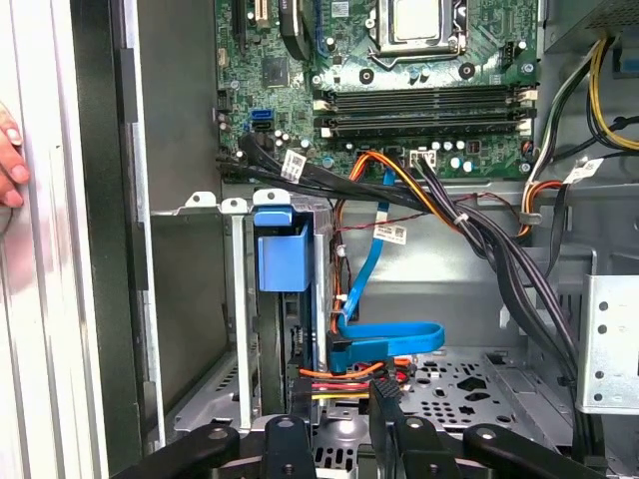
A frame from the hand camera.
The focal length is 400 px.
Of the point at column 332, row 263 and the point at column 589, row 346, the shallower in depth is the point at column 589, row 346.
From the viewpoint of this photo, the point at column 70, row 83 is 36.0 cm away.
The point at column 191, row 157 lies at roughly 27.1 cm from the camera.
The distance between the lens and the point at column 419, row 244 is 33.3 cm.
